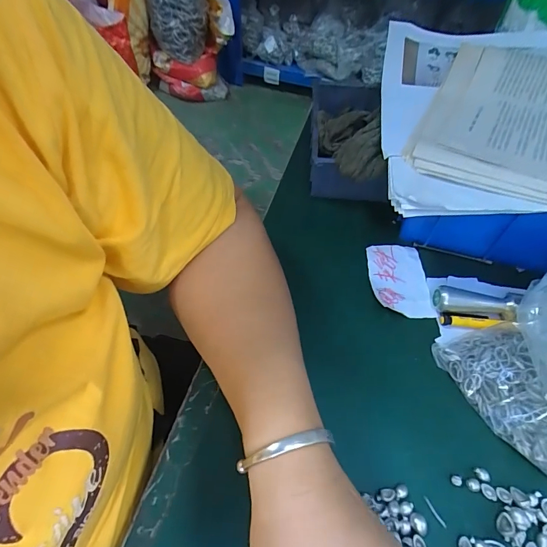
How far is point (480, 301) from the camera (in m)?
0.30
